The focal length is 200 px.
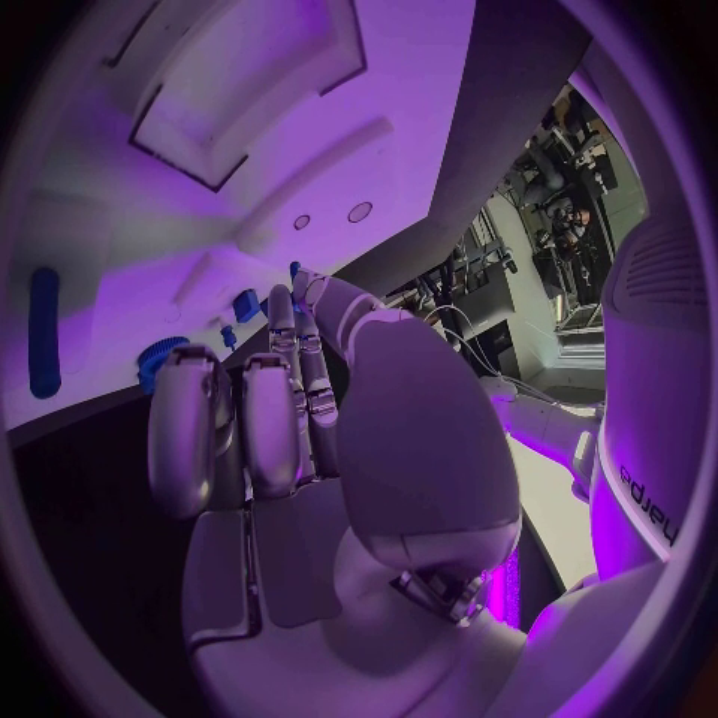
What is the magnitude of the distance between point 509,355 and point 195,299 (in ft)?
11.39

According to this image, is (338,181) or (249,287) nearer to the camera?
(338,181)

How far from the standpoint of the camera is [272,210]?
10.0 cm

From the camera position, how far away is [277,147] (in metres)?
0.07

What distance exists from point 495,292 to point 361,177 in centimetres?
158.8

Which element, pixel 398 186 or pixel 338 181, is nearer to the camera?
pixel 338 181

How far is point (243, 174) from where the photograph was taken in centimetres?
7.3

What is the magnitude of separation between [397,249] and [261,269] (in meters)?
0.23

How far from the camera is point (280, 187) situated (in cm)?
9.3

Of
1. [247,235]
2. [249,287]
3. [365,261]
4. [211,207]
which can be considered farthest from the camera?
[365,261]

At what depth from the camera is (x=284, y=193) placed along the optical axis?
9.6 cm

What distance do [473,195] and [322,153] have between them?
0.25 metres

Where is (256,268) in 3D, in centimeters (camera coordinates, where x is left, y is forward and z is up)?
(7.8, 14.4, 5.8)

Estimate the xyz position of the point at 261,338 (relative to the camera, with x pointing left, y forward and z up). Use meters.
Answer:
(0.165, 0.336, 0.028)

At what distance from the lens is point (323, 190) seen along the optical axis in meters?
0.10

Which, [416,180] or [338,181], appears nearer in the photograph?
[338,181]

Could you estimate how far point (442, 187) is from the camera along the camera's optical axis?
0.18 meters

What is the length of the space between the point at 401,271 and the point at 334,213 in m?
0.36

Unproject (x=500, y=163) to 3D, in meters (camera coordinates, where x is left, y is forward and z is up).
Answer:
(-0.173, 0.156, 0.185)

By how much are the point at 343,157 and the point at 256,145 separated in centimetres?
4.6

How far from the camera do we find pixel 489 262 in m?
1.26

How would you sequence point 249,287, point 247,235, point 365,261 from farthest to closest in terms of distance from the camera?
1. point 365,261
2. point 249,287
3. point 247,235

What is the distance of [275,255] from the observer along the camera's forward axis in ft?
0.47
